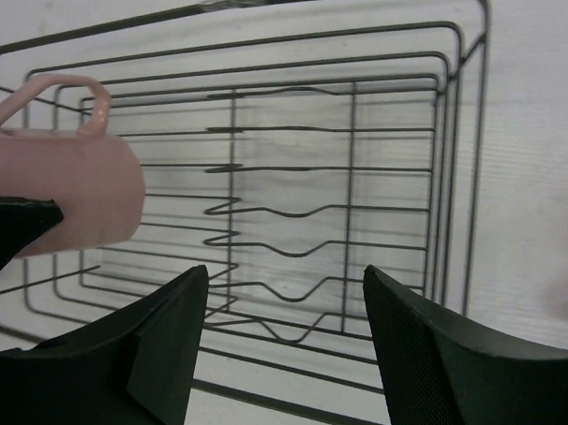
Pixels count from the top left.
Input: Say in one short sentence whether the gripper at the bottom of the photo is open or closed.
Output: The gripper is open.
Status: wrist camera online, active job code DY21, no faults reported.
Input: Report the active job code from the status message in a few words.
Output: Job code DY21
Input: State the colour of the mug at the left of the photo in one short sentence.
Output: The mug is pink.
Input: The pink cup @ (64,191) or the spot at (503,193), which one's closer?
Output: the pink cup @ (64,191)
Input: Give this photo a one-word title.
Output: Rack
